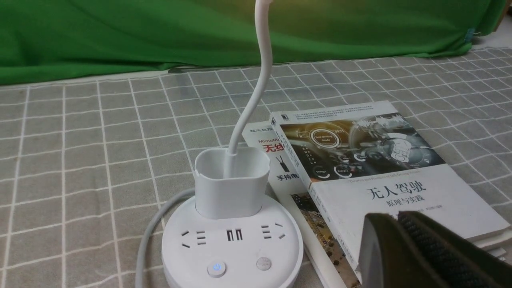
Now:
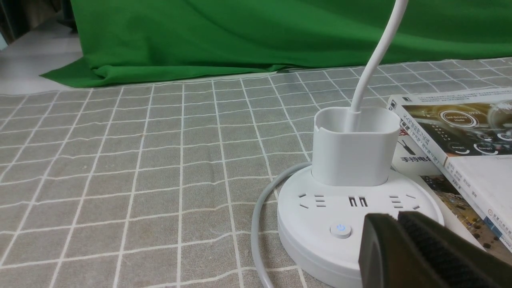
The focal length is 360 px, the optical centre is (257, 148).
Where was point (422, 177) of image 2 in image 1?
[292, 196]
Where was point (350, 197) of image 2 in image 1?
[228, 230]
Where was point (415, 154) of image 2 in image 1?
[289, 171]
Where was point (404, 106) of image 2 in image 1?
[281, 126]
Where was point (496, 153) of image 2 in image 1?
[350, 175]
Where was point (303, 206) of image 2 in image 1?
[185, 245]
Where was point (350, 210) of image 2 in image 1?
[227, 245]
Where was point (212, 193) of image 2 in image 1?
[97, 227]
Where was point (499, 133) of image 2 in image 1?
[355, 153]
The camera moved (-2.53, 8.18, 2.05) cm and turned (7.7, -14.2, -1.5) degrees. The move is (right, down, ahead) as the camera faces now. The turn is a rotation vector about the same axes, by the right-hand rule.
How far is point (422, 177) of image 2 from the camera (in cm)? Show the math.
Same point in image 1: (292, 196)
Lens distortion: small
Corrected for the turn = (292, 196) rotated by (-7.7, 14.2, 1.5) degrees = (387, 253)
Parallax in y = 253 - 177 = 76 px
Pixels from centre = 253 - 148 = 105 px
Depth = (focal length * move down - pixels from centre * move ahead) / parallax = (360 * 8.18 - 105 * 2.05) / 76 = (2944.8 - 215.25) / 76 = 2729.55 / 76 = 35.9 cm
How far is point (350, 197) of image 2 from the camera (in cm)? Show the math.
Same point in image 1: (228, 230)
Lens distortion: small
Corrected for the turn = (228, 230) rotated by (-7.7, 14.2, 1.5) degrees = (316, 285)
Parallax in y = 285 - 197 = 88 px
Pixels from centre = 285 - 148 = 137 px
Depth = (focal length * move down - pixels from centre * move ahead) / parallax = (360 * 8.18 - 137 * 2.05) / 88 = (2944.8 - 280.85) / 88 = 2663.95 / 88 = 30.3 cm
